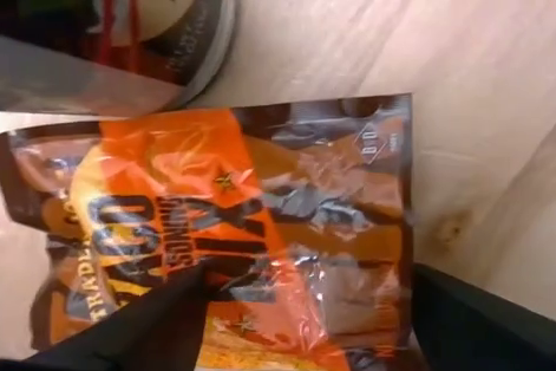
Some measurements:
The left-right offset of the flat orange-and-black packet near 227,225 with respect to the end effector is 20 mm to the left.
